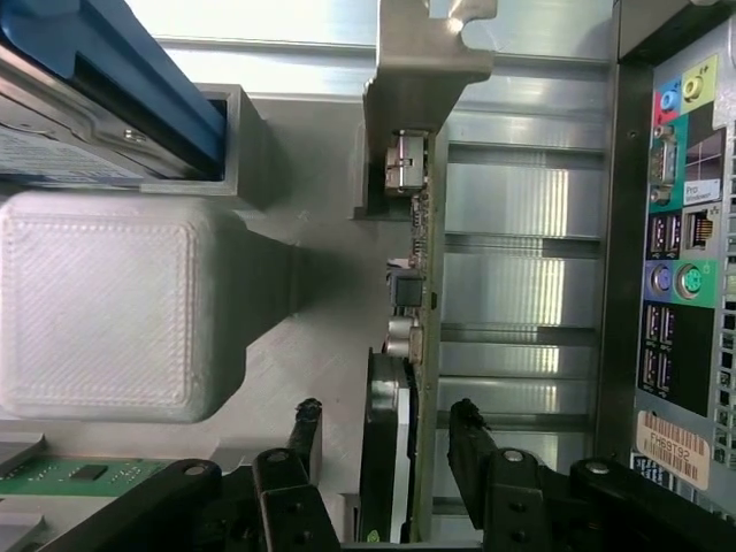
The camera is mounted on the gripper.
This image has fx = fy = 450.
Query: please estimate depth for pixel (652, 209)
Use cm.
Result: 18.1 cm or so.
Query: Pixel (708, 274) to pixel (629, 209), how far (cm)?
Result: The distance is about 4.3 cm.
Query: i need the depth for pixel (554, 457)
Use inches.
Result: 8.0 in, roughly.
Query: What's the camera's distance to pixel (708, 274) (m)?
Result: Maybe 0.152 m.
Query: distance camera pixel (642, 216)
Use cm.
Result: Close to 18.4 cm.
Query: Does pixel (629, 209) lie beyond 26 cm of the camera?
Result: no
